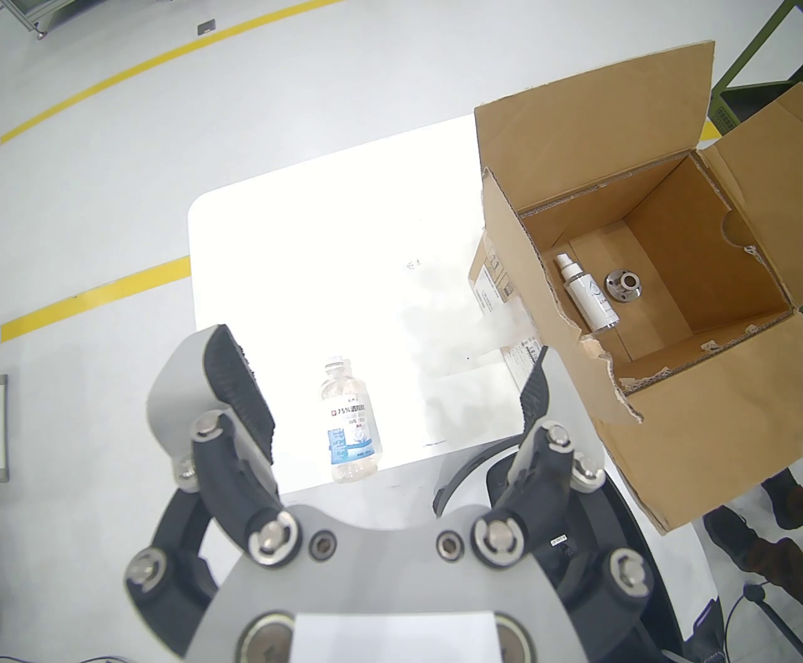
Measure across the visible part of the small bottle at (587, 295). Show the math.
Physical span ≈ 13.4 cm
Opposite edges: (561, 253), (608, 328)
Span in the image = sqrt((608 - 561)^2 + (328 - 253)^2) = 89 px
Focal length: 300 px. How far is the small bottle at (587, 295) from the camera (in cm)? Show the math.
Distance = focal length * physical span / span in the image = 300 * 13.4 / 89 = 45.2 cm
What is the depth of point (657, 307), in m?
0.46
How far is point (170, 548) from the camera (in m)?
0.07
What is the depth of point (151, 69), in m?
1.39
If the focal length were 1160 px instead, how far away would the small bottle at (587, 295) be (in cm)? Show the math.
Distance = focal length * physical span / span in the image = 1160 * 13.4 / 89 = 174.7 cm
